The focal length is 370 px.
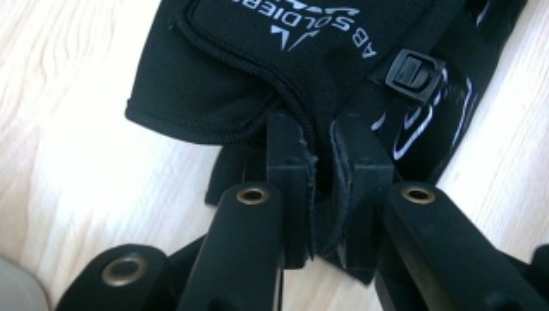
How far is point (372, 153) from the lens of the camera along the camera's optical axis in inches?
3.09

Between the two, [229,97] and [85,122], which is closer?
[229,97]

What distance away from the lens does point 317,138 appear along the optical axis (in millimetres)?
92

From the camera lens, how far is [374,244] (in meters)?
0.081

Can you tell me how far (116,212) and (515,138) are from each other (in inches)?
8.24

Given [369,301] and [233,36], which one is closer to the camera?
[233,36]

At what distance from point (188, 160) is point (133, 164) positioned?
30 mm

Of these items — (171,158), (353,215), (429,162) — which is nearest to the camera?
(353,215)

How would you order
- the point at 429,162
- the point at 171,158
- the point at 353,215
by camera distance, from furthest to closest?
1. the point at 171,158
2. the point at 429,162
3. the point at 353,215

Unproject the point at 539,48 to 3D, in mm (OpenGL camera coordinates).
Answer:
(141, 57, -191)

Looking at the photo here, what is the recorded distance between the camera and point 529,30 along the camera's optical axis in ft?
0.632

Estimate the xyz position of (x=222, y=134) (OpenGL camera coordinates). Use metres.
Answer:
(-0.013, 0.005, -0.095)

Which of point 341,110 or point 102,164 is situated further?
point 102,164

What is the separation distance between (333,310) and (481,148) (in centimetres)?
11.0

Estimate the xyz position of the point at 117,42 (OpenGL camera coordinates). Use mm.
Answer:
(-89, 65, -213)

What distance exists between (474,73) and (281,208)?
6.14 inches

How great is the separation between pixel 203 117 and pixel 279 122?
2.0 cm

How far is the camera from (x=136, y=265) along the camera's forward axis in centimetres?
6.2

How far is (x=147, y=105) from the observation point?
0.318 feet

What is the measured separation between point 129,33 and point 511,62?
0.210 m

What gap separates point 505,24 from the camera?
0.603ft

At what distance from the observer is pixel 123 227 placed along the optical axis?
0.644 ft

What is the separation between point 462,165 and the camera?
0.610 ft
